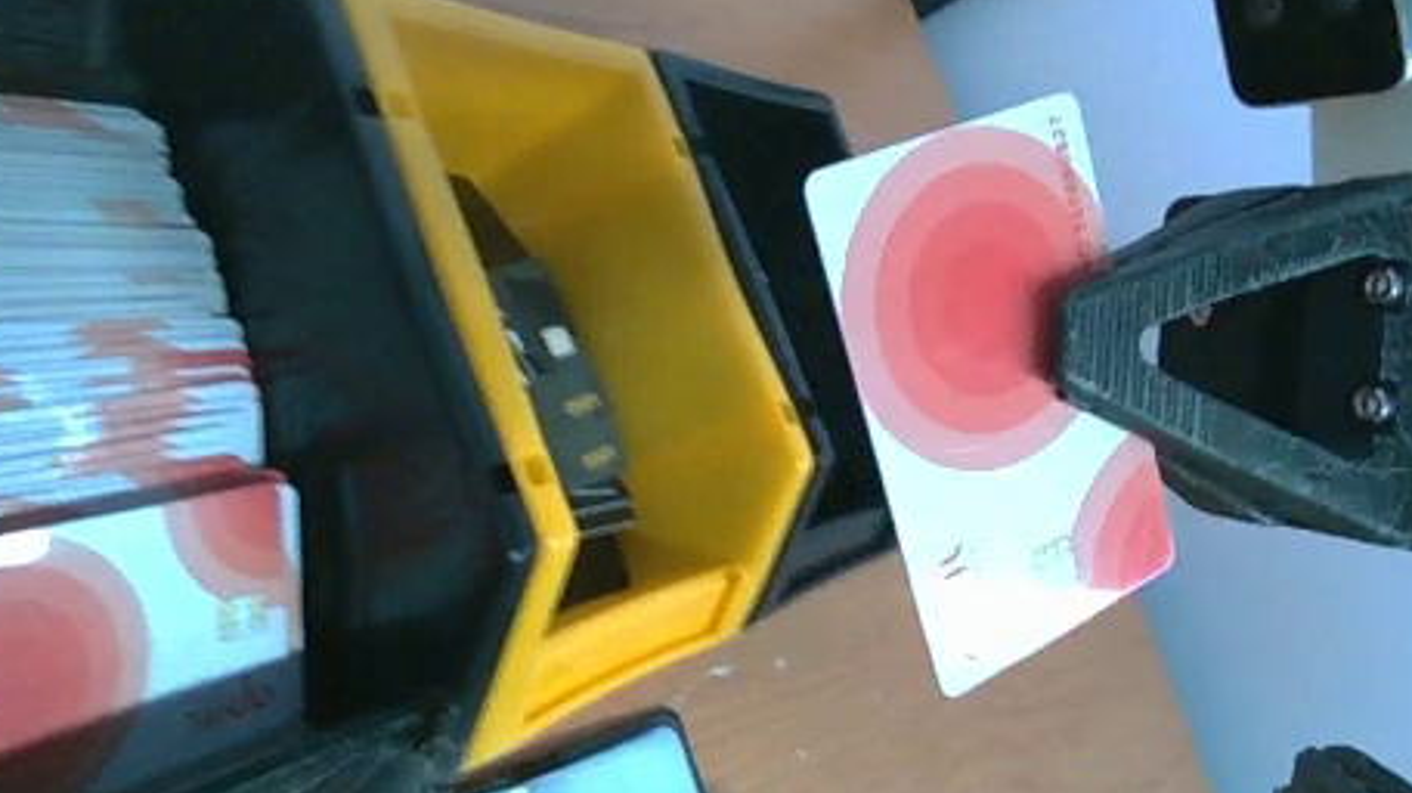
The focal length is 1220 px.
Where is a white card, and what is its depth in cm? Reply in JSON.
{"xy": [1026, 506], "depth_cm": 19.5}
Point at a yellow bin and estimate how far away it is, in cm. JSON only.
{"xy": [546, 116], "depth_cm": 37.0}
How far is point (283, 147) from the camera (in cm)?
27.7
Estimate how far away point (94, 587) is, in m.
0.228
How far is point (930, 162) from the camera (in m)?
0.180
